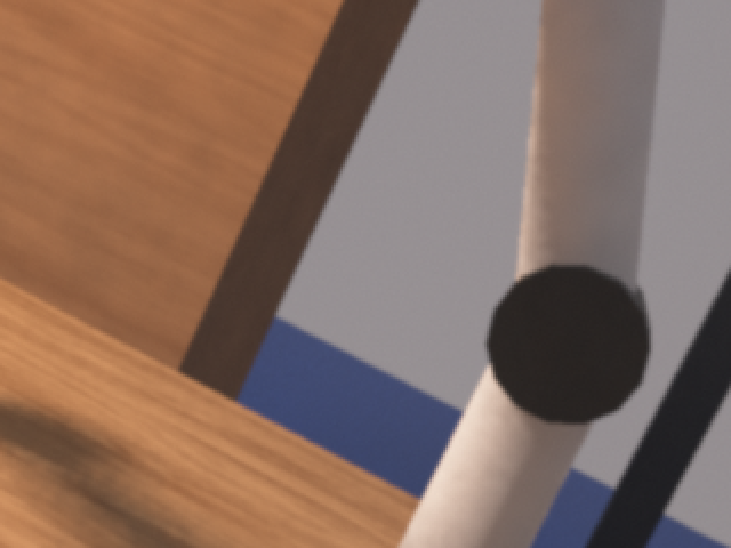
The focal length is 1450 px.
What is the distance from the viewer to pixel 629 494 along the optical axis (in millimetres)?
2514

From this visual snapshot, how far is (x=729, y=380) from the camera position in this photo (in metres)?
2.462

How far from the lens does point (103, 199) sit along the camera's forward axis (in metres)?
1.312

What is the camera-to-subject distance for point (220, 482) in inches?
30.96

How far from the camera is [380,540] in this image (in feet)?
2.673
